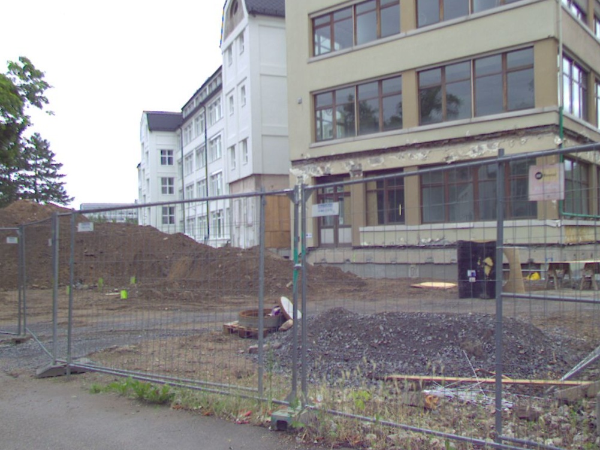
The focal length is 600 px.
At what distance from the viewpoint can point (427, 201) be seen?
27.4m

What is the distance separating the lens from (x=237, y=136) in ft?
148

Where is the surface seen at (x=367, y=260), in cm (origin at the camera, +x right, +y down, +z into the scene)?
(318, 163, 2814)

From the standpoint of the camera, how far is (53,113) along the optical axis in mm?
23923

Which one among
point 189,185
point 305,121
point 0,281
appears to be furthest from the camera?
point 189,185

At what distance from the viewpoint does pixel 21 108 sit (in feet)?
70.0

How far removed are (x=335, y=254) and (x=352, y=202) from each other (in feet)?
8.66

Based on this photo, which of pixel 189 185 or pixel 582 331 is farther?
pixel 189 185

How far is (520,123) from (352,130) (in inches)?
503

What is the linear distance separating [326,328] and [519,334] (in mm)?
2541

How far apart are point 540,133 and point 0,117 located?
20086 millimetres

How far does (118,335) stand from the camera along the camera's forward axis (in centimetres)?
1060

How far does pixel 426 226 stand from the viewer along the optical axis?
85.7ft

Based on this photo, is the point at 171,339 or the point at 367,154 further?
the point at 367,154

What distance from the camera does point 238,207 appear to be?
4639cm

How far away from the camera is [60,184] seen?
79.8 metres

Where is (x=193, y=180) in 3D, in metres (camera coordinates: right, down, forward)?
(-13.23, -5.44, 74.77)

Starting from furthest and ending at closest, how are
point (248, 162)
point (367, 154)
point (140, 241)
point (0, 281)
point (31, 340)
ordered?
point (248, 162), point (367, 154), point (140, 241), point (0, 281), point (31, 340)

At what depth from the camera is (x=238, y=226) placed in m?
46.5

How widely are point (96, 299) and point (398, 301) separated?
8.62 m

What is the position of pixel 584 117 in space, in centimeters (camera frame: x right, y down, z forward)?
(1304, -479, 2757)

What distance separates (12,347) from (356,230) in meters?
20.3

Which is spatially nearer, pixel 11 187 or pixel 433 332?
pixel 433 332
